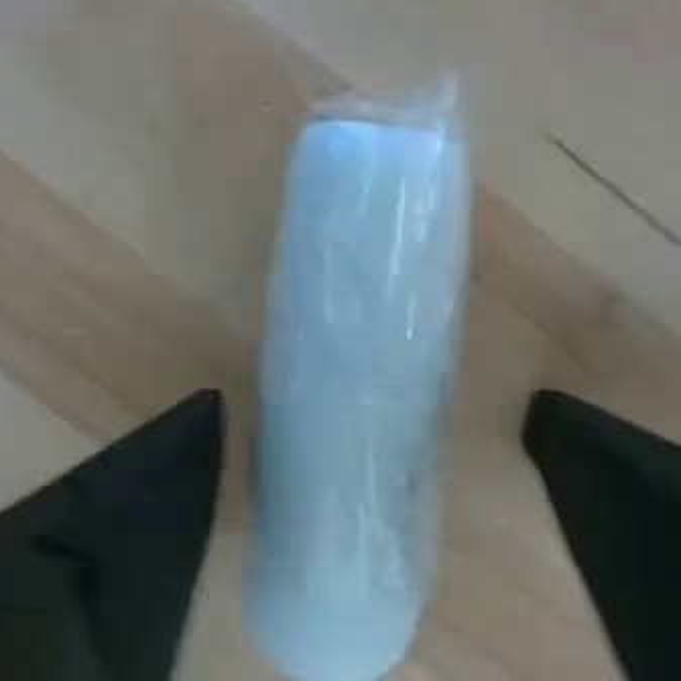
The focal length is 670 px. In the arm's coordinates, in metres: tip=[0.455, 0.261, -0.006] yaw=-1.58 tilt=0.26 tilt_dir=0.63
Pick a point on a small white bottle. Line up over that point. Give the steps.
Small white bottle: pixel (360, 379)
Spot straight below the gripper: (398, 426)
Gap right in the picture ≈ -0.004 m
Gap up in the picture ≈ 0.013 m
Picture right, in the arm's axes = (cos(yaw), sin(yaw)) = (cos(-1.58), sin(-1.58)) = (-0.009, -1.000)
Picture up, in the arm's axes = (-sin(yaw), cos(yaw)) = (1.000, -0.009)
Move = gap right × picture right + gap up × picture up = -0.004 × (-0.009, -1.000) + 0.013 × (1.000, -0.009) = (0.013, 0.004) m
New position = tip + move = (0.455, 0.261) + (0.013, 0.004) = (0.468, 0.265) m
Length of the move = √(0.013² + 0.004²) = 0.014 m
Already lined up (within 0.02 m)? 0.014 < 0.02, so yes
